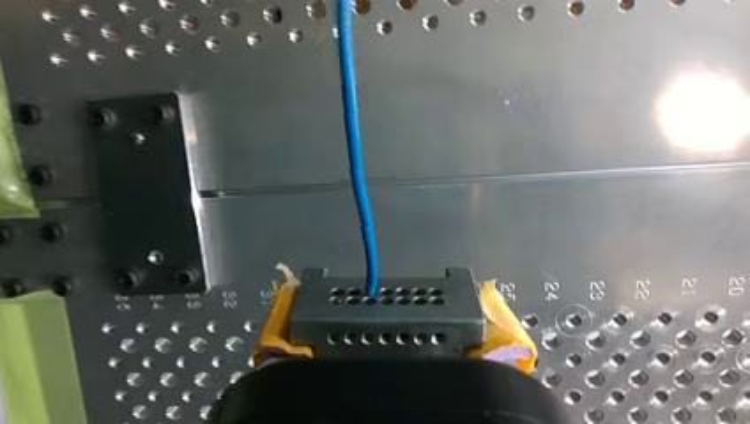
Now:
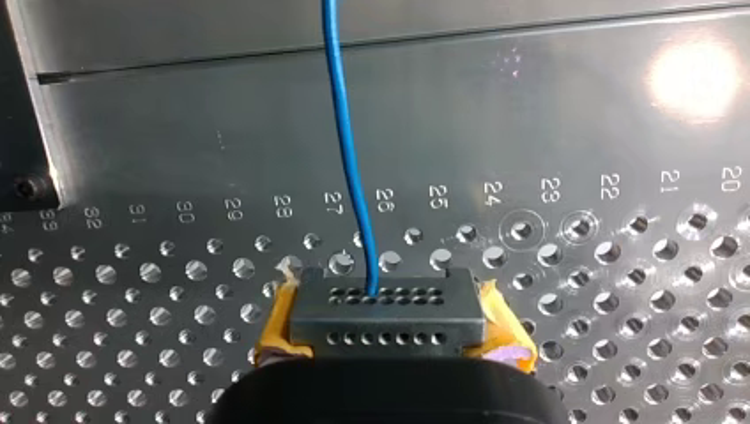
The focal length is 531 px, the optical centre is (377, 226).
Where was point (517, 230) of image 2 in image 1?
[569, 319]
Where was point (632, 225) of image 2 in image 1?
[659, 318]
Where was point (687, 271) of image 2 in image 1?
[703, 355]
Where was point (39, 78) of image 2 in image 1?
[200, 194]
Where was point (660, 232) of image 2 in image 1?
[681, 324]
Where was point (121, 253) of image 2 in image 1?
[250, 328]
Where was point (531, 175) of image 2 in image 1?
[583, 279]
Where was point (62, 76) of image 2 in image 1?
[215, 193]
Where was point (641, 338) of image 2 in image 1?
[666, 406]
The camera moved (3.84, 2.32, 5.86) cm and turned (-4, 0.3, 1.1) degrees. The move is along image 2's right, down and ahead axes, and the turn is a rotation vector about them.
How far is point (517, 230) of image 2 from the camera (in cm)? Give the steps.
In image 1: (569, 319)
Lens distortion: small
Without the rotation = (569, 319) rotated by (4, -0.3, -1.1) degrees = (565, 277)
Disparity in x = 565 - 517 = 48 px
Pixels from centre = 565 - 377 = 188 px
Depth = (focal length * move right - pixels from centre * move ahead) / disparity = (531 * 3.84 - 188 * 5.86) / 48 = (2039.04 - 1101.68) / 48 = 937.36 / 48 = 19.5 cm
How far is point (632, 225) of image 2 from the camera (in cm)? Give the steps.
In image 1: (659, 318)
Lens distortion: small
Without the rotation = (659, 318) rotated by (4, -0.3, -1.1) degrees = (654, 275)
Disparity in y = 275 - 225 = 50 px
Pixels from centre = 275 - 226 = 49 px
Depth = (focal length * move down - pixels from centre * move ahead) / disparity = (531 * 2.32 - 49 * 5.86) / 50 = (1231.92 - 287.14) / 50 = 944.78 / 50 = 18.9 cm
